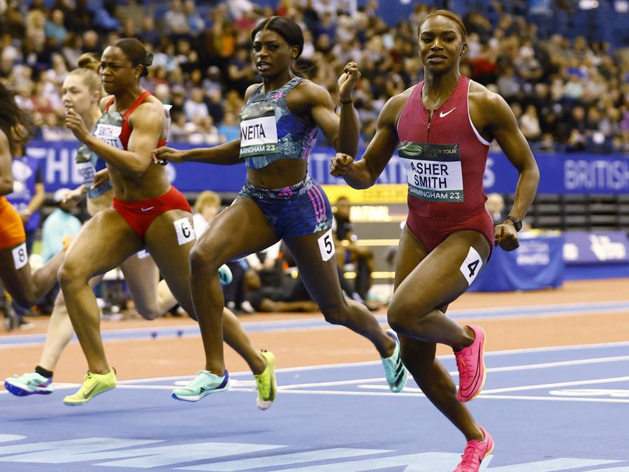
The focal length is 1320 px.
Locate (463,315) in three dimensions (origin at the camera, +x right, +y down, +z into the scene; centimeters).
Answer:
(207, 111, 1848)

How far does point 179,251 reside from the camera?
8.24m

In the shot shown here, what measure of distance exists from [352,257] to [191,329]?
3.93 m

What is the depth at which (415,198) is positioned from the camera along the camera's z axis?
645 cm

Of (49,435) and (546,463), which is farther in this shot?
(49,435)

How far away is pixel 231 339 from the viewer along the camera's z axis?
8.33 m

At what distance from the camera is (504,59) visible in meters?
32.3

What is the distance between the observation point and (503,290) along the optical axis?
80.4 feet

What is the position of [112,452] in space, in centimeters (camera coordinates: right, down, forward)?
(-107, 115, 699)

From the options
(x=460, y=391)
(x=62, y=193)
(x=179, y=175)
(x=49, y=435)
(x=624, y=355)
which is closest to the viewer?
(x=460, y=391)

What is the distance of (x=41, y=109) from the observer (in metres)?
20.9

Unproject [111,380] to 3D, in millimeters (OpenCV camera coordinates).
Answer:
(-1225, 873, 7952)

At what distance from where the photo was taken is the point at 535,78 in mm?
33352

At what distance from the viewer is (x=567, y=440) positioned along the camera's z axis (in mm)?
7287

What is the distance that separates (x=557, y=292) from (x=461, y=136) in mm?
18426

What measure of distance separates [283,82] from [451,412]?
2.45 metres

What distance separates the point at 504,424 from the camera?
805cm

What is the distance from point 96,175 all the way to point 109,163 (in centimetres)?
92

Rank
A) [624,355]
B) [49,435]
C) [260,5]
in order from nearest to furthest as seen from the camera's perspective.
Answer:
1. [49,435]
2. [624,355]
3. [260,5]

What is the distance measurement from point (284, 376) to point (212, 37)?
16147 millimetres

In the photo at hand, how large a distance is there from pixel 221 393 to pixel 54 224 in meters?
7.09

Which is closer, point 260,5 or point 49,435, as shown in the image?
point 49,435

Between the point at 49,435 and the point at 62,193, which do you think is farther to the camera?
the point at 62,193
